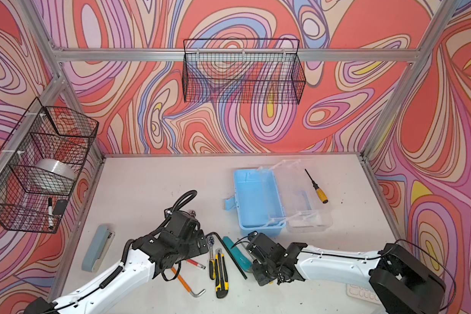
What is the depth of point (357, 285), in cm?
52.9
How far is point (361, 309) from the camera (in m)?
0.839
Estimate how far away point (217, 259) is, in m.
0.912
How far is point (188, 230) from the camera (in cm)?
66.1
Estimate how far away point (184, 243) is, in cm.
72.5
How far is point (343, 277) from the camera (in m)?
0.542
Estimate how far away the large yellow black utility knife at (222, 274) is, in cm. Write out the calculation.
Endpoints: (222, 249), (222, 298)
True size: about 15.2 cm
Size in the image = 298 - 249 = 49 px
Focal length: about 280 px
Depth = focal length * true size / size in the image = 280 * 15.2 / 49 = 86.9 cm
